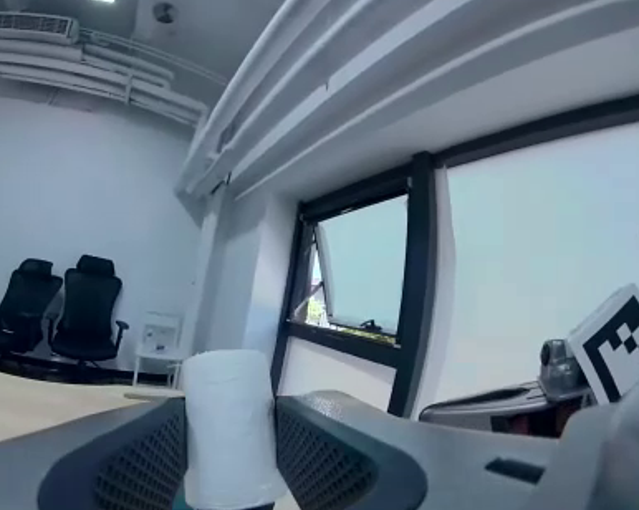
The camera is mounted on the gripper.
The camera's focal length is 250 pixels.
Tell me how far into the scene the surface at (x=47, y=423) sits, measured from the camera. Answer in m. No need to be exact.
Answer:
Close to 0.20 m.
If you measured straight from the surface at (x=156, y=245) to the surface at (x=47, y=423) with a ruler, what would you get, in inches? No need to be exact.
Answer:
Roughly 91 in in a straight line.
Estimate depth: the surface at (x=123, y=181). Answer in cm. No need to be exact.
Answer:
Approximately 196 cm.
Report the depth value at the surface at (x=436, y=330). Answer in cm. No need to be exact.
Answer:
Around 108 cm.
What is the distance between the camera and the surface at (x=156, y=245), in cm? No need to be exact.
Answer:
Estimated at 215 cm.
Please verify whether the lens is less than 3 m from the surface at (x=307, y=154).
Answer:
yep
